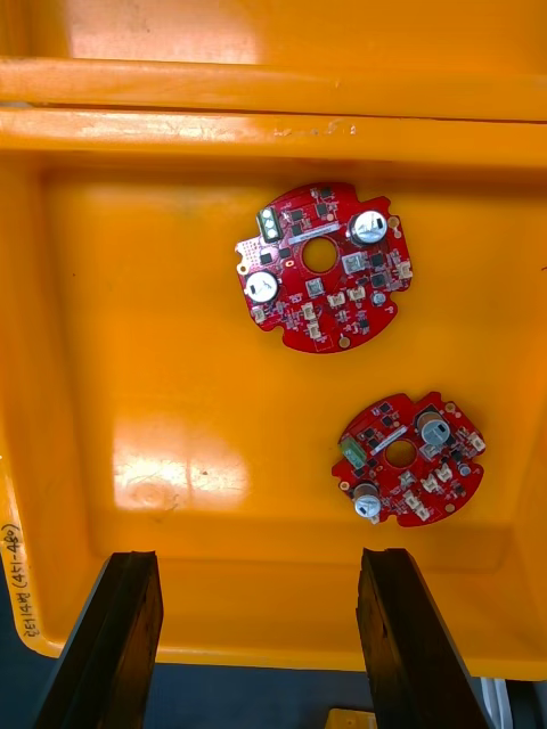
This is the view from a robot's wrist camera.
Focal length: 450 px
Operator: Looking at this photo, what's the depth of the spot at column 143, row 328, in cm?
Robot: ~26.8 centimetres
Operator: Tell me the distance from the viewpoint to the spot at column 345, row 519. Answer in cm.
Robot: ~31.3 centimetres
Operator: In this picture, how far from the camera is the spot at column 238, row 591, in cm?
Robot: ~31.0 centimetres
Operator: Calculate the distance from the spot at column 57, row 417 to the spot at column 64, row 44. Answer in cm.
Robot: ~20.2 centimetres
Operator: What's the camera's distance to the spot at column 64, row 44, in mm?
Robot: ~218 millimetres
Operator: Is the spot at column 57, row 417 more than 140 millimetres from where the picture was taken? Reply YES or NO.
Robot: YES
